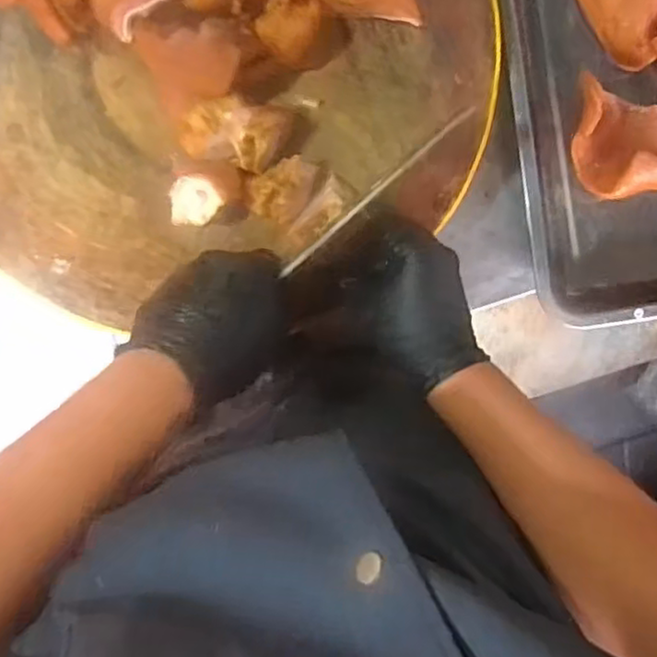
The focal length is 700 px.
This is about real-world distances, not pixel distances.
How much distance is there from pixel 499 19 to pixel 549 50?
0.089 meters

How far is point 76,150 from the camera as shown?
22.45 inches

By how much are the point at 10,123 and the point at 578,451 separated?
0.491m

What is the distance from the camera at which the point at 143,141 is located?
56.2 cm

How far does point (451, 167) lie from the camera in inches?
22.02

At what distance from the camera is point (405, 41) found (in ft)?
1.796

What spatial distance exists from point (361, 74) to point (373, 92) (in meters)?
0.018

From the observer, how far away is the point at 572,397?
152.4 centimetres

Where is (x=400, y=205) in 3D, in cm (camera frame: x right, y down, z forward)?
(6.2, -10.5, 57.1)

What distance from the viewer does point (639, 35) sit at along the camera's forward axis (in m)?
0.604

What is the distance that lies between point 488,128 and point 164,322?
1.008 feet

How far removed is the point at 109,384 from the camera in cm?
41.7

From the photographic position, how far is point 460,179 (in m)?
0.566

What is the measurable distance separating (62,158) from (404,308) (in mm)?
302

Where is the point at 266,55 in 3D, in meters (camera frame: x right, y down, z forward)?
(-0.048, -0.217, 0.534)

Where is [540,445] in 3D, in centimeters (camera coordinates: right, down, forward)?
(13.3, 7.1, 43.4)

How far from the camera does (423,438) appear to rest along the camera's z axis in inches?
17.49
